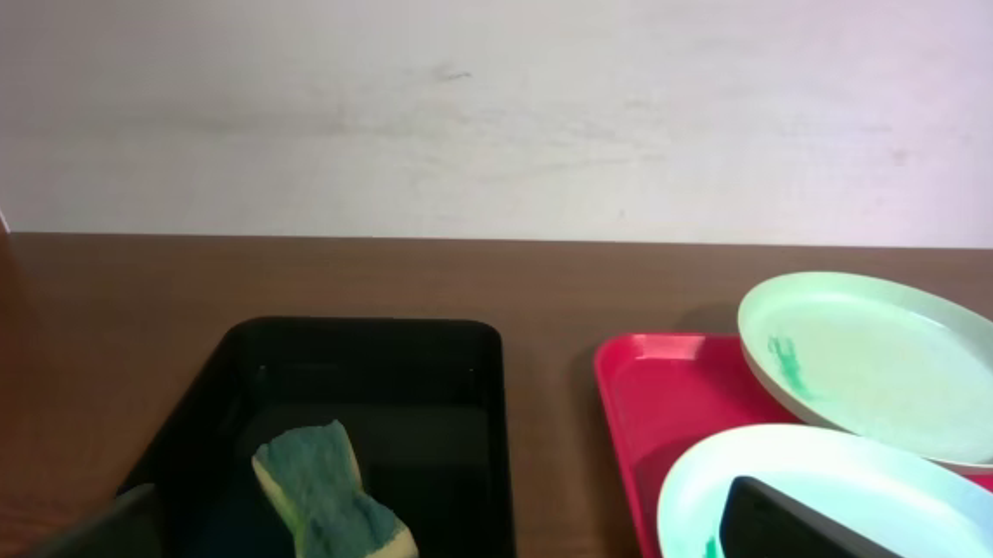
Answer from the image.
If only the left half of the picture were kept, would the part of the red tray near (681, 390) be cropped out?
yes
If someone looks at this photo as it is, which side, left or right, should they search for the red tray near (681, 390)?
right
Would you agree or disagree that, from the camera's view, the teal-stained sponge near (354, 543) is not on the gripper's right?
agree
